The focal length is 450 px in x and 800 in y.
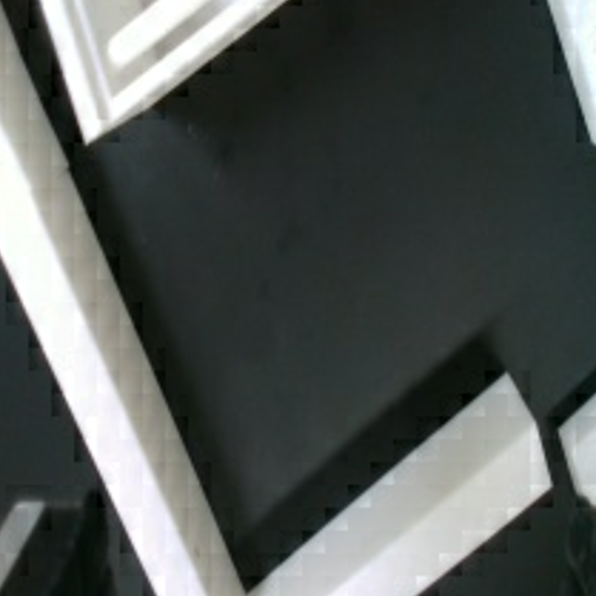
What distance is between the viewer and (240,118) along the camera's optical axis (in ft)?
0.653

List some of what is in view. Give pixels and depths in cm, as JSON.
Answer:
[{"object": "white panel", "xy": [161, 41], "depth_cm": 15.3}]

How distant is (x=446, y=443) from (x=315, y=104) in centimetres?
11.1

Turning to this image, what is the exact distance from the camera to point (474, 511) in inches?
7.86

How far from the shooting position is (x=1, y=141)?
0.578 ft

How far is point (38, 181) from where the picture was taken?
186 millimetres

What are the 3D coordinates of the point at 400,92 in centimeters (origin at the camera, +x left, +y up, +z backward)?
(-4.5, 5.1, -19.6)

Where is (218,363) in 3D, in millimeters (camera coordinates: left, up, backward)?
(39, -18, -220)

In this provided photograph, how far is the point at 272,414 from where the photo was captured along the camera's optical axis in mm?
225

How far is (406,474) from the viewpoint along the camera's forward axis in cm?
22.2

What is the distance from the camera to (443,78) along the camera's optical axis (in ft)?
0.639

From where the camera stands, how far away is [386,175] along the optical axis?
0.203 m

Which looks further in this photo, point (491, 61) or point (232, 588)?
point (232, 588)

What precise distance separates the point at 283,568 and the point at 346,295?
90mm

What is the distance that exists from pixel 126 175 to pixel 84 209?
0.86 inches

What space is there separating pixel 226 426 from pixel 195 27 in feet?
0.379

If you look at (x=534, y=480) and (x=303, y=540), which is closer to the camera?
(x=534, y=480)

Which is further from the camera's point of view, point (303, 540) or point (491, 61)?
point (303, 540)
